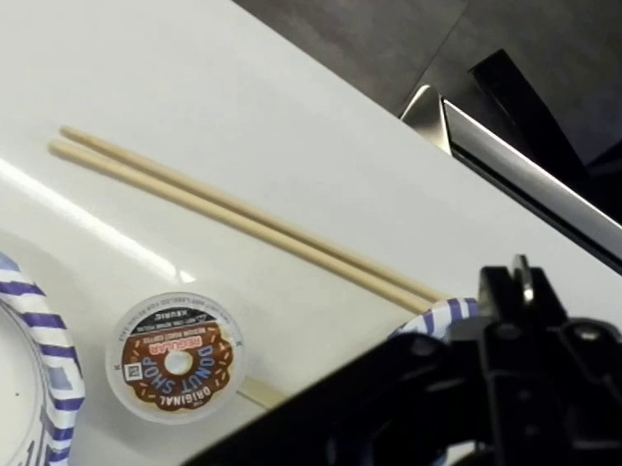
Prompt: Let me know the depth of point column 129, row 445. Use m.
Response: Estimated at 0.274m.

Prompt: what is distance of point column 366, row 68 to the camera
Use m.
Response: It's about 1.146m away.

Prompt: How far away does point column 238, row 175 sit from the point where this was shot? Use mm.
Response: Looks like 282mm.

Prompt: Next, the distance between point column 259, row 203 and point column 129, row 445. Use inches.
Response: About 4.7in apart.

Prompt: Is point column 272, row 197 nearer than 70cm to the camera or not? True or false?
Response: true

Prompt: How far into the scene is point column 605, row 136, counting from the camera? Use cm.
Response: Estimated at 114.9cm.

